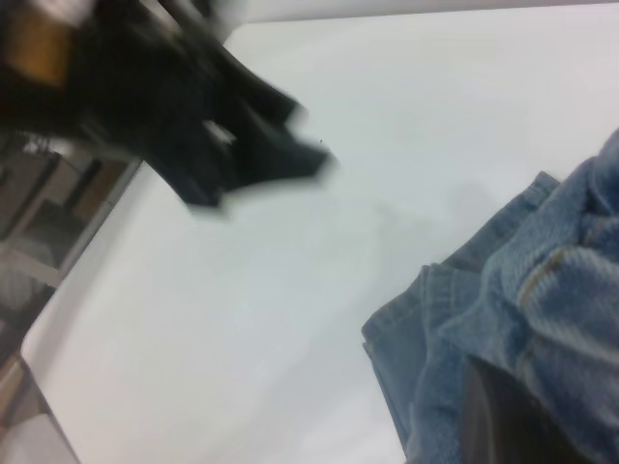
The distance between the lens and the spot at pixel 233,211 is 66 cm.
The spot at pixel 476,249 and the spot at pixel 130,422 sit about 38 cm from each other.
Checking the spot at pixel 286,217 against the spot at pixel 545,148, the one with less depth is the spot at pixel 545,148.
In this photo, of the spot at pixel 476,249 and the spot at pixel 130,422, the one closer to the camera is the spot at pixel 476,249.
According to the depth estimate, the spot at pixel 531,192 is 41 cm from the camera.
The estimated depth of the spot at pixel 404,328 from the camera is 43 cm.
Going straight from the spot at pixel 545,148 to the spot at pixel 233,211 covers 34 cm.
